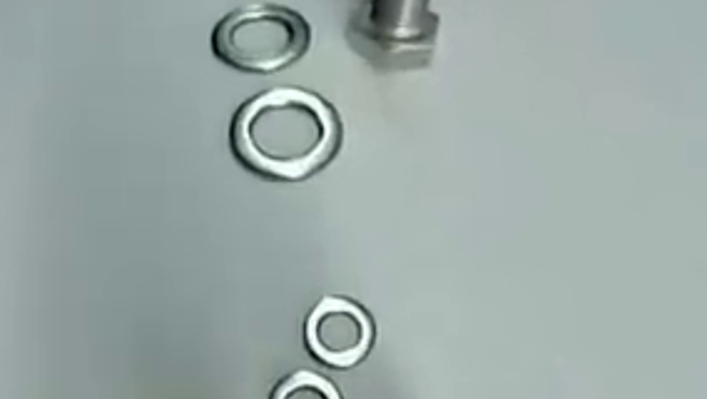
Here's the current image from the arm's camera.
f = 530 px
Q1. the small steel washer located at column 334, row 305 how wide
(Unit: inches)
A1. 0.7

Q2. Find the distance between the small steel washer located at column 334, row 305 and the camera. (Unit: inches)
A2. 5.6

